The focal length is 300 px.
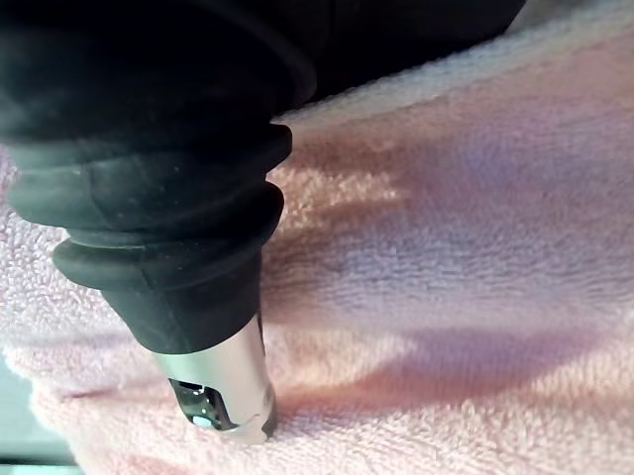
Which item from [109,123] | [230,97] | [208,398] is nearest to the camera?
[109,123]

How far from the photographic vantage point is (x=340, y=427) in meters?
0.107

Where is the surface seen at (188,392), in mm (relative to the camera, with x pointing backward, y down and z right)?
(-79, 37, -32)

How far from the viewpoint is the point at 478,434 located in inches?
3.90

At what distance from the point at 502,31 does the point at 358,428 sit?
130 mm

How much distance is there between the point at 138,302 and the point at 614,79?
0.148m

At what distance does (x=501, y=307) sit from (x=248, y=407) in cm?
8.3

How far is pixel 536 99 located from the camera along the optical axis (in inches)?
3.48

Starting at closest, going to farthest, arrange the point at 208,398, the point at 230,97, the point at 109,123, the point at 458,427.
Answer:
the point at 109,123 < the point at 230,97 < the point at 208,398 < the point at 458,427

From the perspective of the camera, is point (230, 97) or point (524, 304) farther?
point (524, 304)

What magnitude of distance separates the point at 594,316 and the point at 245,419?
0.113 m

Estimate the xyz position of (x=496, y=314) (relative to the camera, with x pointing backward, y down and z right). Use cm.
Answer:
(-9.6, 2.0, 6.0)

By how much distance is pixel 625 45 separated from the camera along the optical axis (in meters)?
0.080

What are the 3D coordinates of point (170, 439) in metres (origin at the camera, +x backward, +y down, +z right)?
(-0.123, 0.077, -0.057)

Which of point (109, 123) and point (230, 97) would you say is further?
point (230, 97)

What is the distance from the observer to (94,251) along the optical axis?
0.060 meters

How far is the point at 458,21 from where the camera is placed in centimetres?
7.3

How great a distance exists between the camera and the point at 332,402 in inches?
4.16

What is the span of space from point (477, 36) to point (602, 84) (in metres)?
0.048

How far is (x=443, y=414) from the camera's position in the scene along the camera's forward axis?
4.02 inches

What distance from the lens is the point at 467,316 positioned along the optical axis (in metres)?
0.096

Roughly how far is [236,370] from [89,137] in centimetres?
6.2
